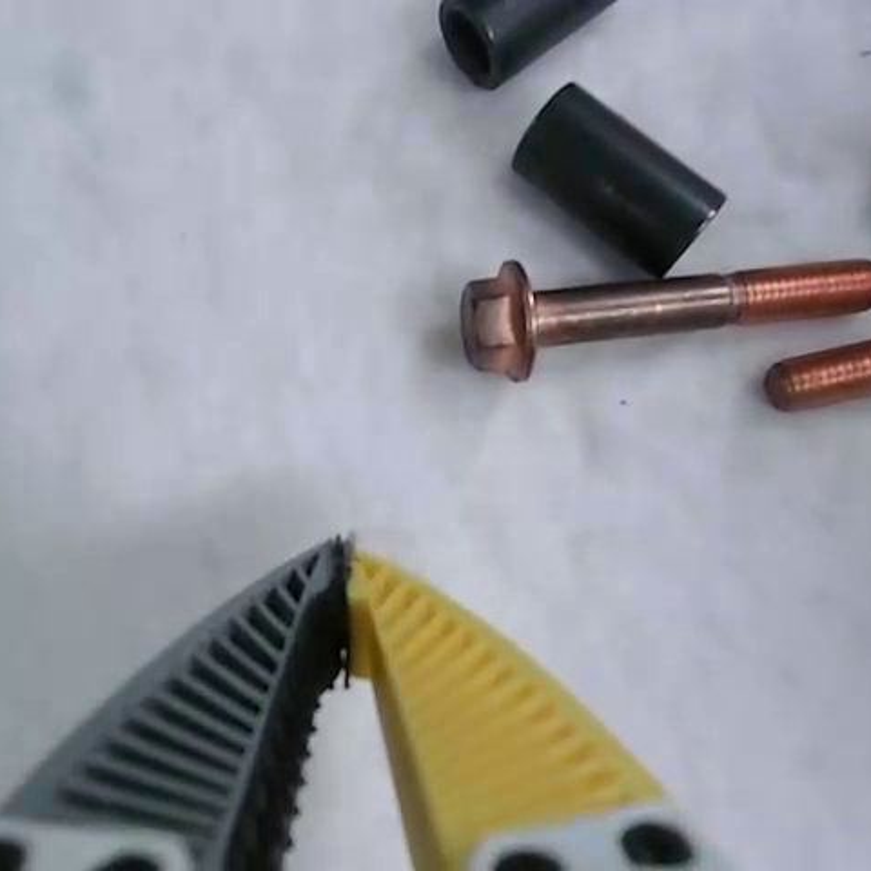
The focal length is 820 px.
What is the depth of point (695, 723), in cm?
14.0
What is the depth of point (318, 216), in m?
0.153
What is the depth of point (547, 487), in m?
0.146
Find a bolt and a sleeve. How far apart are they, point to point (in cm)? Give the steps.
Bolt: pixel (655, 309), depth ≈ 13.9 cm
Sleeve: pixel (619, 153), depth ≈ 14.0 cm
Difference in the image plane ≈ 2.7 cm
Depth difference = 14.0 − 13.9 = 0.1 cm
Straight-line distance = √(difference in the image plane² + depth difference²) = √(2.7² + 0.1²) = 2.7 cm
